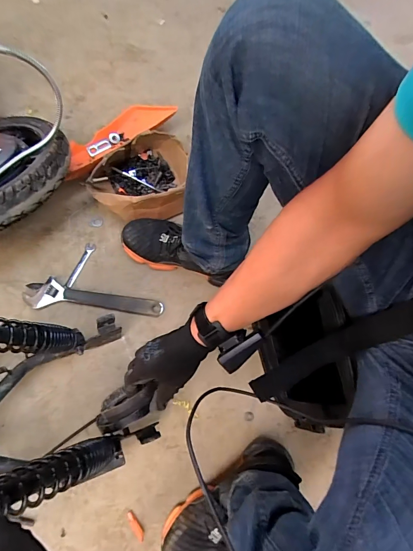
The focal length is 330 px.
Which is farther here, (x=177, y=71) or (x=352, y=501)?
(x=177, y=71)

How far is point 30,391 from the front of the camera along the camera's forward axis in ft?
1.967

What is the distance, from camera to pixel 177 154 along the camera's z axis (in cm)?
74.8

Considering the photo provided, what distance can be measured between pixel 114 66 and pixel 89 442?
0.915m

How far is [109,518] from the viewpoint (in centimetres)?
56.4

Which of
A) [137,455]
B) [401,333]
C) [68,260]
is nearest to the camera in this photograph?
[401,333]

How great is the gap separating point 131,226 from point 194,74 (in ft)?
1.733

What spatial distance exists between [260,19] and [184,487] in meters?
0.682

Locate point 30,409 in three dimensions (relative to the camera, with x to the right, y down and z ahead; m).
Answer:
(-0.349, 0.263, 0.593)

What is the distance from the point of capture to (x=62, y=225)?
0.714 metres

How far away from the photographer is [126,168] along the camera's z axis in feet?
2.545

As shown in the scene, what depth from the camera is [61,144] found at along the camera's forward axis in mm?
617

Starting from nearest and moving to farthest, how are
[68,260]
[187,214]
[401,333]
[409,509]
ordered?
[409,509], [401,333], [187,214], [68,260]

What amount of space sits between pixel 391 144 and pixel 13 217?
52.8 centimetres

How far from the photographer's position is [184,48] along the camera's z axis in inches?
37.42

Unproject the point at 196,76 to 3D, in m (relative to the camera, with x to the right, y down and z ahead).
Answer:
(-0.041, -0.543, 0.929)

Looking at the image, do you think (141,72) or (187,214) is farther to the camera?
(141,72)

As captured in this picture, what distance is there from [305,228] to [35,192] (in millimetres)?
447

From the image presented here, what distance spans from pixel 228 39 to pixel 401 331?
0.336m

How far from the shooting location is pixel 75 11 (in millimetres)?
916

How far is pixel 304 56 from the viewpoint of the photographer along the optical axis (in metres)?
0.298

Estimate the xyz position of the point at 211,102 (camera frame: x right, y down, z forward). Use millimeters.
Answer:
(0, -190, 375)

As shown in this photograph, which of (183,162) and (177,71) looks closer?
(183,162)
